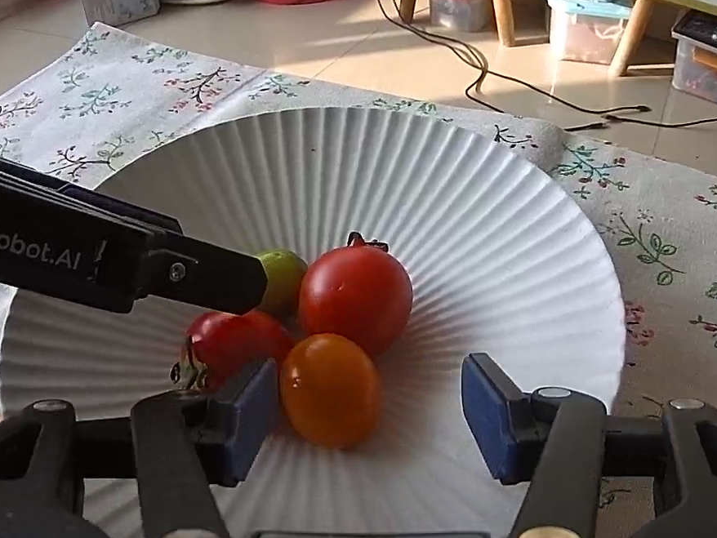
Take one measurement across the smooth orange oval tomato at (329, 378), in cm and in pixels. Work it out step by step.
Physical size ≈ 3.4 cm
Opposite edges: (329, 334), (329, 447)
Size in pixels = 447 - 334 = 113 px
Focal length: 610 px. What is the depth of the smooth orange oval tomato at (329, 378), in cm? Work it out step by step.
Distance = focal length · physical size / size in pixels = 610 · 3.4 / 113 = 18.4 cm
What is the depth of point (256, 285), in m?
0.16
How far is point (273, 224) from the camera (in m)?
0.25
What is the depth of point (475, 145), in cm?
24.8
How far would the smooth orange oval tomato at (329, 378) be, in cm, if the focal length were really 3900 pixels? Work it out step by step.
Distance = focal length · physical size / size in pixels = 3900 · 3.4 / 113 = 117.3 cm
